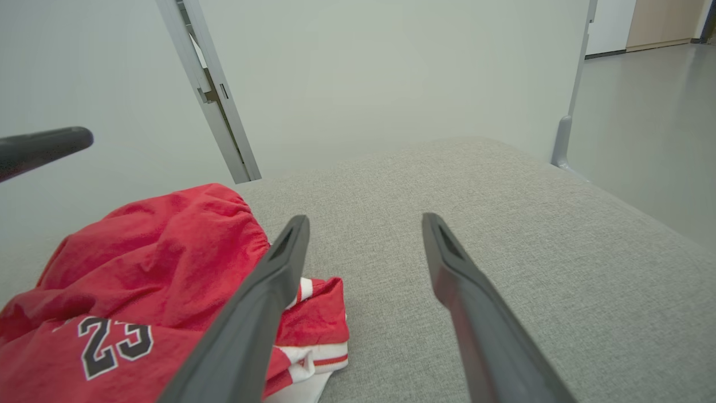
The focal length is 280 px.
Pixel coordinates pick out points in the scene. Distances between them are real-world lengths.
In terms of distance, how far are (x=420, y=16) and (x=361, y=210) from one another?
0.58 metres

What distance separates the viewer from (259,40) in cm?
63.7

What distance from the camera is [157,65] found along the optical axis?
62.1cm

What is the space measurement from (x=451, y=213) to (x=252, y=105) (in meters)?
0.59

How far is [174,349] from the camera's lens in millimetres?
144

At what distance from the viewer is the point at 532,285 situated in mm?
231

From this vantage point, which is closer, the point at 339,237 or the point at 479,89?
the point at 339,237

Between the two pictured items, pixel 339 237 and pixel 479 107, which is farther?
pixel 479 107

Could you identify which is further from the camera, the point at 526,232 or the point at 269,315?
the point at 526,232

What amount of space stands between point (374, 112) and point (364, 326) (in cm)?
64.3

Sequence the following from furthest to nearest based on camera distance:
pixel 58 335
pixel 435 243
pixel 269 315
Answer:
pixel 58 335 > pixel 435 243 > pixel 269 315

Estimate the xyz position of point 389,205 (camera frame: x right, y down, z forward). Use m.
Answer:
(0.038, 0.005, 0.345)

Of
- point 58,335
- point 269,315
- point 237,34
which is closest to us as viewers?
point 269,315

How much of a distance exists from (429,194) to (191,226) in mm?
266

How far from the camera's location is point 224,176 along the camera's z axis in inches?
30.48

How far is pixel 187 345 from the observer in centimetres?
14.7

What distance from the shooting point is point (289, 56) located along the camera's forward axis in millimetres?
663

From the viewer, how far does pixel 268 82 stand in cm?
68.3

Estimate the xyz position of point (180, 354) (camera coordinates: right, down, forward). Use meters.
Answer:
(-0.093, 0.080, 0.143)

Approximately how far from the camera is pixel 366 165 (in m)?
0.47

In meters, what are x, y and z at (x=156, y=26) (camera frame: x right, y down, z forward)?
(-0.438, -0.381, 0.585)

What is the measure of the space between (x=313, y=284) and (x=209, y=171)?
68.5 cm

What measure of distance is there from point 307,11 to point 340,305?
0.67m
